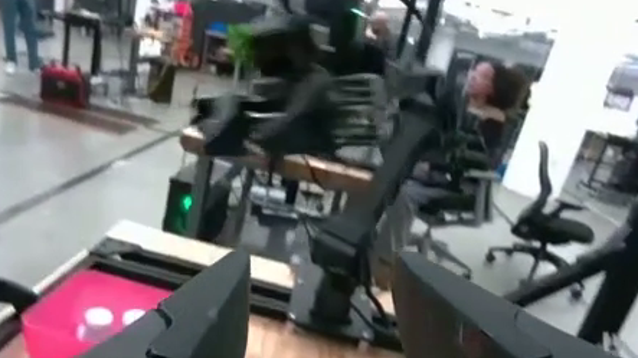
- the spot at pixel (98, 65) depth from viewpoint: 516.1 centimetres
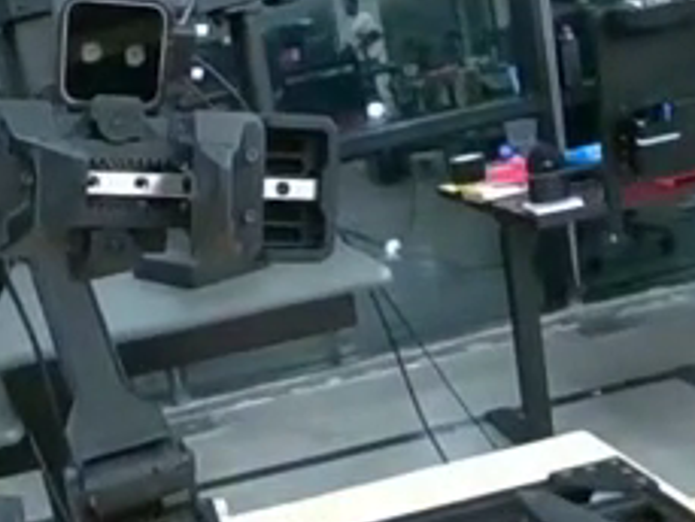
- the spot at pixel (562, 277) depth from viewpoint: 387.7 centimetres
